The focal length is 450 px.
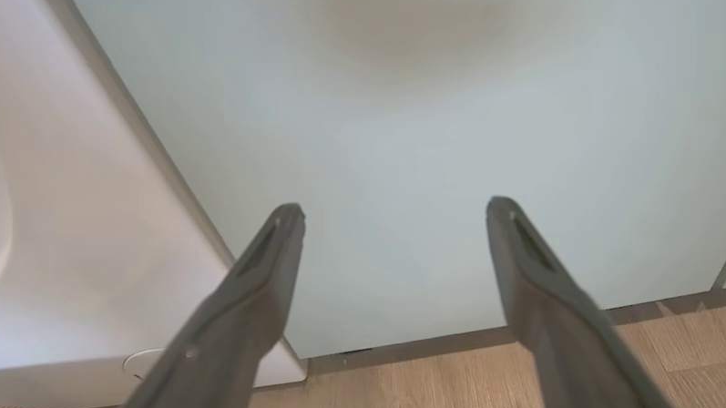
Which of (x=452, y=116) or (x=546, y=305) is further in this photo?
(x=452, y=116)

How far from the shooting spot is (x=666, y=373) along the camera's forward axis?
463mm

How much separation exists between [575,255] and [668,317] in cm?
23.2

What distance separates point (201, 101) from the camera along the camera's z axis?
24.5 cm

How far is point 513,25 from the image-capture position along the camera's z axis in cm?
22.0

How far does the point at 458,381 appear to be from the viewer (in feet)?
1.656

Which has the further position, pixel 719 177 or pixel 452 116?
pixel 719 177

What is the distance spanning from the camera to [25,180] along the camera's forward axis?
279 millimetres

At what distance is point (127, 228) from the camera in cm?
31.4

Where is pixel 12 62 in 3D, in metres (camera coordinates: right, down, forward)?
(-0.175, -0.070, 0.223)

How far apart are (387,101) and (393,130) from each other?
0.83 inches

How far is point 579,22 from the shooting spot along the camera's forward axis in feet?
0.720

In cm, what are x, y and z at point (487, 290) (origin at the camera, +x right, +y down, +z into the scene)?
(10.9, 7.6, 39.5)

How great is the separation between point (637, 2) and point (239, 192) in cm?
25.7

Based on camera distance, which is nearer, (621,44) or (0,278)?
(621,44)

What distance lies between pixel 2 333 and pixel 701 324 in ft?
2.266

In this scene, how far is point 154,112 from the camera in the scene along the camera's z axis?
0.248 meters

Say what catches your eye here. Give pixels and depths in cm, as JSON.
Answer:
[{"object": "pale green cabinet panel", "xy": [453, 58], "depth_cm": 23.1}]
